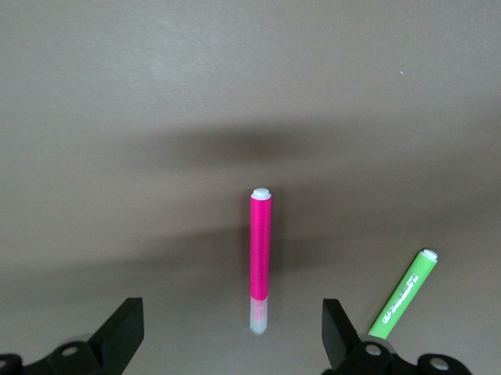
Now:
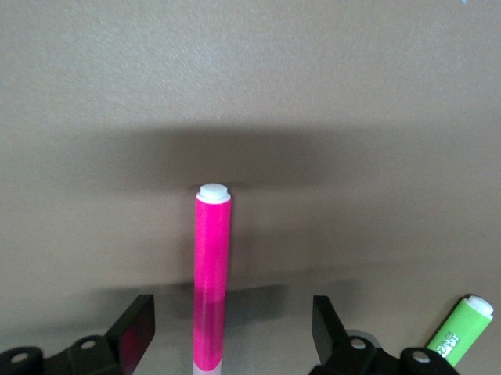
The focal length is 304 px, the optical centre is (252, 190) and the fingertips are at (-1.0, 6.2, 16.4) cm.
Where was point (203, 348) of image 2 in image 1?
[257, 286]
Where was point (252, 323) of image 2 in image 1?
[286, 272]
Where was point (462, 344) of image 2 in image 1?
[419, 280]
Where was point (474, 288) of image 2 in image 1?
[427, 243]
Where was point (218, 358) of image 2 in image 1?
[266, 293]
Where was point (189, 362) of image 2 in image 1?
[247, 295]
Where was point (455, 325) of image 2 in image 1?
[415, 269]
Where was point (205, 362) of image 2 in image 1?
[258, 295]
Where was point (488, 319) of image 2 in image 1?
[434, 262]
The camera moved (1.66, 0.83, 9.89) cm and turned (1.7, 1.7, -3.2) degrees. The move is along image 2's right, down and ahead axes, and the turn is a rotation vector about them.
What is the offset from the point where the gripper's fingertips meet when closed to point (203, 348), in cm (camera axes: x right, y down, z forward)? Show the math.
Match in image 1: (257, 286)
Lens distortion: small
With the camera's turn undone = (257, 286) rotated by (-1.7, -1.7, 3.2) degrees = (242, 296)
Shift in y = 296 - 348 = -52 px
Pixels from centre = 296 - 190 = 106 px
Depth = (focal length * move down - pixels from centre * move ahead) / shift = (304 * 0.83 - 106 * 9.89) / (-52) = (252.32 - 1048.34) / (-52) = -796.02 / (-52) = 15.3 cm
Right of the camera = (x - centre x) * depth / focal length = (203 - 252) * 15.3 / 304 = -2.5 cm
Down from the camera = (y - centre y) * depth / focal length = (348 - 190) * 15.3 / 304 = 8.0 cm
From the fingertips = (right, down, depth) - fingertips = (-2.5, 8.0, 15.3) - (-1.0, 6.2, 16.4) = (-1.5, 1.8, -1.1) cm
Between the fingers? maybe
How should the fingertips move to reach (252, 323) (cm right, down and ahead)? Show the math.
Match in image 1: (286, 272)
Lens distortion: small
With the camera's turn undone = (286, 272) rotated by (-1.7, -1.7, 3.2) degrees = (272, 283)
Shift in y = 283 - 323 = -40 px
Pixels from centre = 283 - 190 = 93 px
Depth = (focal length * move down - pixels from centre * move ahead) / shift = (304 * 0.83 - 93 * 9.89) / (-40) = (252.32 - 919.77) / (-40) = -667.45 / (-40) = 16.7 cm
Right of the camera = (x - centre x) * depth / focal length = (252 - 252) * 16.7 / 304 = 0.0 cm
Down from the camera = (y - centre y) * depth / focal length = (323 - 190) * 16.7 / 304 = 7.3 cm
From the fingertips = (right, down, depth) - fingertips = (0.0, 7.3, 16.7) - (-1.0, 6.2, 16.4) = (1.0, 1.1, 0.3) cm
Between the fingers? maybe
